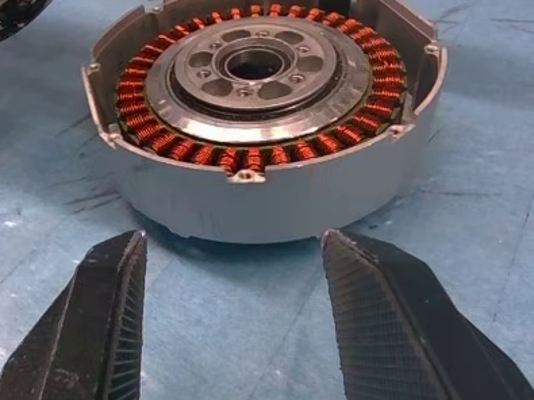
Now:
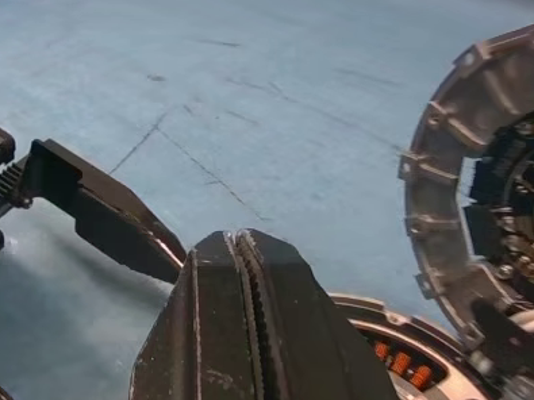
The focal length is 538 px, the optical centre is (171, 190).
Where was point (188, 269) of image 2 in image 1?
on the gripper
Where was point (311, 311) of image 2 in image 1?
on the gripper
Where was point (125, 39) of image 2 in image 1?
out of view
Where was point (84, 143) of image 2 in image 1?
out of view
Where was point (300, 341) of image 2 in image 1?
on the gripper
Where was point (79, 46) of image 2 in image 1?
out of view
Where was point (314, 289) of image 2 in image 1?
on the gripper
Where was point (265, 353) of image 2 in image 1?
on the gripper
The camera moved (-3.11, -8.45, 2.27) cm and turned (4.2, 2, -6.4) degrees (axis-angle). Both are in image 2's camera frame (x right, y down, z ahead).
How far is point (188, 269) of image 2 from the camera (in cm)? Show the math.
Same point in image 1: it moves with the camera, so can't triangulate
Depth by eye: about 8.2 cm
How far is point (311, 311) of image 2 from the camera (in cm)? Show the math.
Same point in image 1: it moves with the camera, so can't triangulate
Depth by eye: about 7.2 cm
